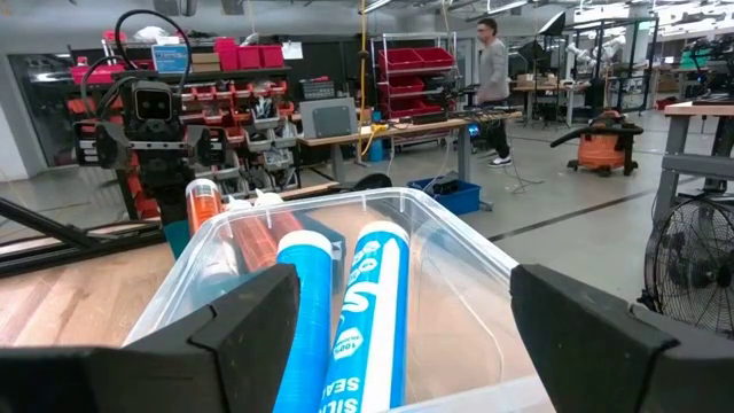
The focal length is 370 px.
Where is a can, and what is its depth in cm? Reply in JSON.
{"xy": [202, 189], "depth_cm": 56.1}
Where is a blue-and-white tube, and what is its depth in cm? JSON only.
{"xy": [365, 376], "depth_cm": 19.9}
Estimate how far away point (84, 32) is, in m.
3.854
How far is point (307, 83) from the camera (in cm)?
414.2
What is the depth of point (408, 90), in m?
4.547
